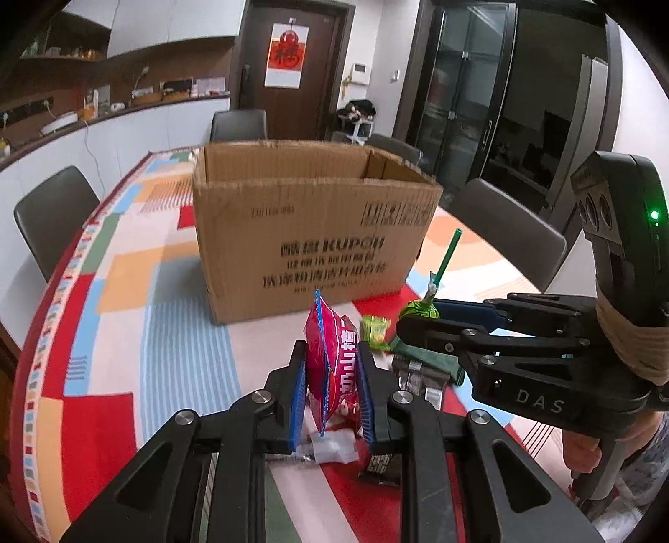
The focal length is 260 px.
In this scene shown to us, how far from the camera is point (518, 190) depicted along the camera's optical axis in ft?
8.099

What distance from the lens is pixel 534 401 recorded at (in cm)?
6.3

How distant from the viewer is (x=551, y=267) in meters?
0.446

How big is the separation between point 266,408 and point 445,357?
225 millimetres

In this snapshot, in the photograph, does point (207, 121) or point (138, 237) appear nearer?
point (138, 237)

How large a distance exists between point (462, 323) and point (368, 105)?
95.57 inches

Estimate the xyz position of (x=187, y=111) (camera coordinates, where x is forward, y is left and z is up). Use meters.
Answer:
(1.309, 1.023, 1.231)

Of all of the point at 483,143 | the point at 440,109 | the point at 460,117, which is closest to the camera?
the point at 483,143

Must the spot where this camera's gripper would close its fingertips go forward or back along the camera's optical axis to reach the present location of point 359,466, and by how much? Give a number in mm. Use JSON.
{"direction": "forward", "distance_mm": 33}

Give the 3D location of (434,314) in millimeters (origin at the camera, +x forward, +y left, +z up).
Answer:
(156, -66, -19)

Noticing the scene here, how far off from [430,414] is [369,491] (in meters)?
0.143

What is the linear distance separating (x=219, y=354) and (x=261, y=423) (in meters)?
0.177

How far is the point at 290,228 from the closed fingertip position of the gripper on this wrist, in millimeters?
110

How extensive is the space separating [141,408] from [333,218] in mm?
240

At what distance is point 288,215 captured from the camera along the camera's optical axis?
0.191m

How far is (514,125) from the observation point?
2.342 m

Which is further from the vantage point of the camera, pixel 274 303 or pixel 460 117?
pixel 460 117

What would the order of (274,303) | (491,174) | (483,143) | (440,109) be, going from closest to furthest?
1. (274,303)
2. (483,143)
3. (440,109)
4. (491,174)

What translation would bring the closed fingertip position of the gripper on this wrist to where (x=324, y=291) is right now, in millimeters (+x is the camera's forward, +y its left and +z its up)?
(139, 8, 27)

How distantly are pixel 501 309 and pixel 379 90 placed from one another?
2.409 meters

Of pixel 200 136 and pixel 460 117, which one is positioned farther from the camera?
pixel 200 136

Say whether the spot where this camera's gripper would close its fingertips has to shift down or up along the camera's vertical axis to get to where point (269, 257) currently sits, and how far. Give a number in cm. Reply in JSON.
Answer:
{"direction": "up", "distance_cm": 5.8}

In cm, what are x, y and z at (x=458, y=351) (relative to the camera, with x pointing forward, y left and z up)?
(11.4, -6.3, -3.3)

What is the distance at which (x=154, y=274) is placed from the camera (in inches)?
11.22

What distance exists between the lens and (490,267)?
0.437m

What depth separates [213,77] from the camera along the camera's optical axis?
136.2 cm

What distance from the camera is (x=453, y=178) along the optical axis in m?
1.498
